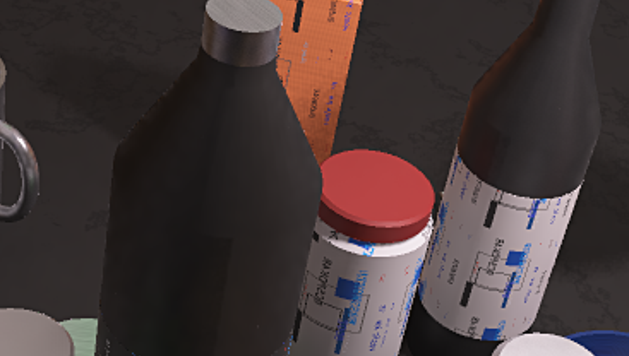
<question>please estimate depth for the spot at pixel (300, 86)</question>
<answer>approx. 0.875m</answer>
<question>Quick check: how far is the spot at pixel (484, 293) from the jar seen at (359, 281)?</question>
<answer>approx. 0.096m</answer>
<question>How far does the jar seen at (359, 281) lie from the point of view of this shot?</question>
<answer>approx. 0.719m</answer>
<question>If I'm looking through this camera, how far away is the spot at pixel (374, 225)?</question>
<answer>approx. 0.700m</answer>
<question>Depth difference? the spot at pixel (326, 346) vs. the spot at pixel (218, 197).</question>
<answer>approx. 0.215m</answer>
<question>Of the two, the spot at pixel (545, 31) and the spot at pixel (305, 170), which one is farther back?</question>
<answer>the spot at pixel (545, 31)</answer>
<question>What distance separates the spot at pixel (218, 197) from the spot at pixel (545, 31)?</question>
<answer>approx. 0.244m</answer>
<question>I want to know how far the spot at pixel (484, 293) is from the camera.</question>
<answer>approx. 0.778m</answer>
